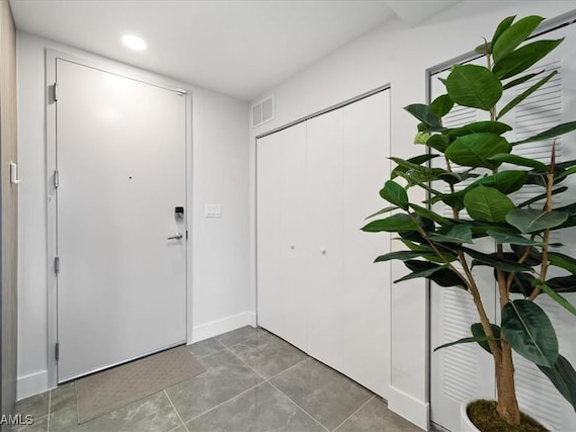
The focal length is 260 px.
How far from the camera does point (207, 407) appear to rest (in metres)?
1.71

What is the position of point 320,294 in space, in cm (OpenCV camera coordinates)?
(28, 67, 221)

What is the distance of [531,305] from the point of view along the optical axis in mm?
823

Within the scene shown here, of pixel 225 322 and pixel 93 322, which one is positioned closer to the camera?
pixel 93 322

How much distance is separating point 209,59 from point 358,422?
285 centimetres

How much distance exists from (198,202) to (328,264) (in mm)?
1425

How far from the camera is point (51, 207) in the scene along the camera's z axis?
1.91 meters

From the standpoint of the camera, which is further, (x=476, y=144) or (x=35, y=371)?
(x=35, y=371)

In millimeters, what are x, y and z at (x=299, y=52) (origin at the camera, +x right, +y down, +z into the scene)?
(90, -1312, 2080)

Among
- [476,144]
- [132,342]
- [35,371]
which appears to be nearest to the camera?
[476,144]

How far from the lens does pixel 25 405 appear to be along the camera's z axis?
1716 millimetres

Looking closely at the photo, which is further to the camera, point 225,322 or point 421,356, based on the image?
point 225,322

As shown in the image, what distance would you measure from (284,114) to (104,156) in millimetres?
1590

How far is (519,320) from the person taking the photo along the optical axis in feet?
2.61

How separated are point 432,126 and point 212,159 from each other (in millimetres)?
2154

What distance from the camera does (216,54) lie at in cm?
211

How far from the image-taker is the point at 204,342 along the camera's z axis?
2.56m

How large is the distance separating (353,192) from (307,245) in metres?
0.66

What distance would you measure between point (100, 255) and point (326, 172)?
1.95m

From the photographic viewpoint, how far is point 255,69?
232 cm

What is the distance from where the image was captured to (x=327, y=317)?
215 cm

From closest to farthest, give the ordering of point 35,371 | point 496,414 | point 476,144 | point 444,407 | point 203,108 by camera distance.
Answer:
1. point 476,144
2. point 496,414
3. point 444,407
4. point 35,371
5. point 203,108

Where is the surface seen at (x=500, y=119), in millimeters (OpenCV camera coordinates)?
(1076, -487, 1317)
